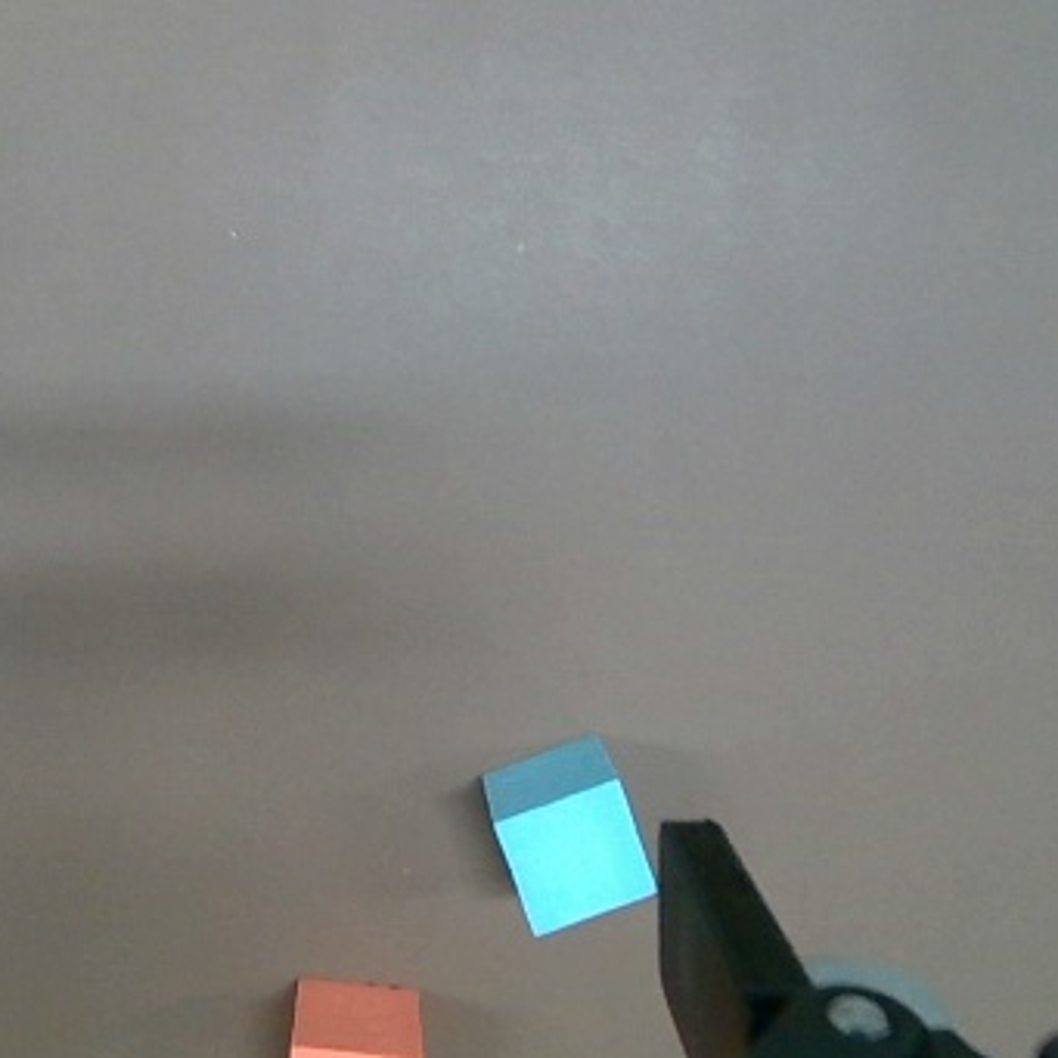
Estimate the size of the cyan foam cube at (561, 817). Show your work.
Actual size: about 7.5 cm
Edge pixels: (540, 756), (596, 914)
Size in pixels = sqrt((596 - 540)^2 + (914 - 756)^2) = 168 px
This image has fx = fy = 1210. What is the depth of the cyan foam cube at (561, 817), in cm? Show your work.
Distance = focal length * actual size / size in pixels = 1210 * 7.5 / 168 = 54.0 cm
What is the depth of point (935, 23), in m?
0.567
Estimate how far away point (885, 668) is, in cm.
59.7
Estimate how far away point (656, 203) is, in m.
0.573
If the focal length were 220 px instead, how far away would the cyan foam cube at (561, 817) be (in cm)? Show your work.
Distance = focal length * actual size / size in pixels = 220 * 7.5 / 168 = 9.8 cm
